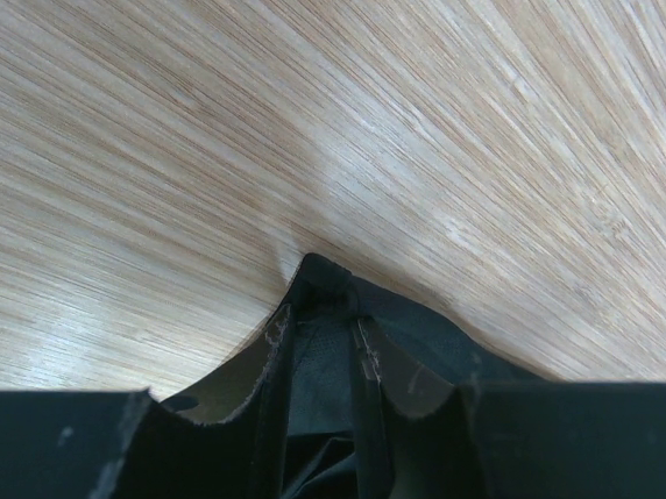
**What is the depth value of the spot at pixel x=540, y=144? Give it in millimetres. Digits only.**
136

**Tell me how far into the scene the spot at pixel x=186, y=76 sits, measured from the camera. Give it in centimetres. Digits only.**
10.3

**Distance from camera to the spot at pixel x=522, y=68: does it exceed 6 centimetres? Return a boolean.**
true

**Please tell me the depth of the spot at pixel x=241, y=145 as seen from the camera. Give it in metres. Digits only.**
0.115

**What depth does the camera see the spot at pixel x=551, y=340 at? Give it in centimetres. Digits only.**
19.8

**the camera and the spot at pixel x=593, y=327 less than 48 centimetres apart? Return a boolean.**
true

